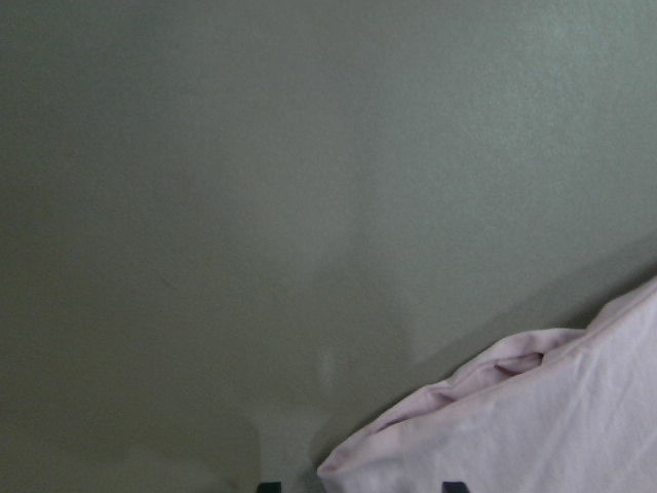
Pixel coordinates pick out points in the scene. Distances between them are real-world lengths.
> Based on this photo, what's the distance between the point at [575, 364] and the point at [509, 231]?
~5.4 cm
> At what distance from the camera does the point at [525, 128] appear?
The camera is 18.8 cm from the point at [525, 128].
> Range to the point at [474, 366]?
Depth: 17.8 cm.
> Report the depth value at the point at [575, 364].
17.5 cm, roughly.
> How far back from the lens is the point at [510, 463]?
I'd say 18.2 cm.
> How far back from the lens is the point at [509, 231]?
Approximately 18.6 cm.
